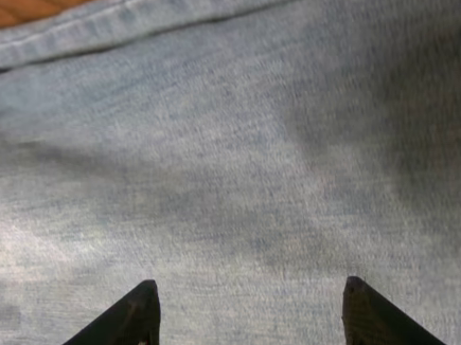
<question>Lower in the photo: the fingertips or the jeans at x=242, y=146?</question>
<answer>The fingertips.</answer>
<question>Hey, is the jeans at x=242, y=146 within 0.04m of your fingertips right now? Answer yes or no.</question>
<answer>No.</answer>
